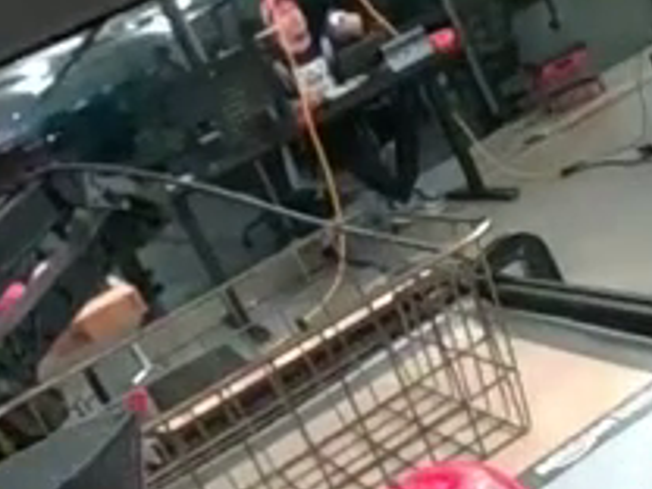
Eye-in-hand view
distance from camera to the spot at 625,86? Report lengths in metres. No need to be exact. Leave out the unit.
5.2
The spot at 581,4 to the spot at 565,415, how far? Report lengths in metres. No need to be exact. Leave out the unit.
5.0
Let me know the depth of the spot at 465,199. Report lengths in metres. No need to be exact. Leave out the unit.
4.8
Would the spot at 565,415 be more than 1 m from the camera in this shot?
No
